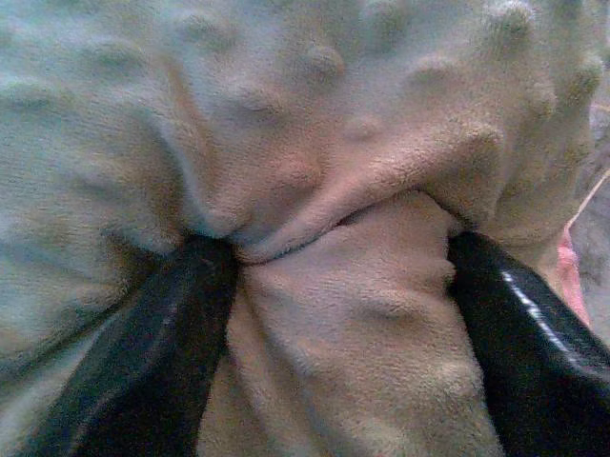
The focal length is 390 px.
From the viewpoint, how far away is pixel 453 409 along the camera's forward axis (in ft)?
0.226

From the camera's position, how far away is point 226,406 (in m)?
0.082

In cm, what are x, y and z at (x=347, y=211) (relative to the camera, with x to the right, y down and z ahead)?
(0.8, -0.3, 8.1)

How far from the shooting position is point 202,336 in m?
0.074

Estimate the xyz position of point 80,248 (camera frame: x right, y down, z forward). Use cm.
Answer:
(-4.5, 0.5, 7.7)

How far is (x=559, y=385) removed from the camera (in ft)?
0.191

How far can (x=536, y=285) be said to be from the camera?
0.237 feet

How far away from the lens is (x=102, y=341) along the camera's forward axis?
65 mm

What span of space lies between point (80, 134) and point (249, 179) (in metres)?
0.033

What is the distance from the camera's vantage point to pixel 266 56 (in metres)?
0.077

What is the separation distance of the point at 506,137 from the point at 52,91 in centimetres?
9.2

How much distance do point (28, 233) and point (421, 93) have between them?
0.081 metres

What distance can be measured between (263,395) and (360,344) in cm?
2.4

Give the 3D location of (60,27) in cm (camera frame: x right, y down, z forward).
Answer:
(-5.0, -4.0, 7.8)

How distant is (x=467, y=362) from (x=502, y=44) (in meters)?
0.062

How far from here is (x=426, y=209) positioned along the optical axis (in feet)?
0.281

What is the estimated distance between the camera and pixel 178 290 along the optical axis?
72 mm

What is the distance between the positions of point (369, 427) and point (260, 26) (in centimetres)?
7.9
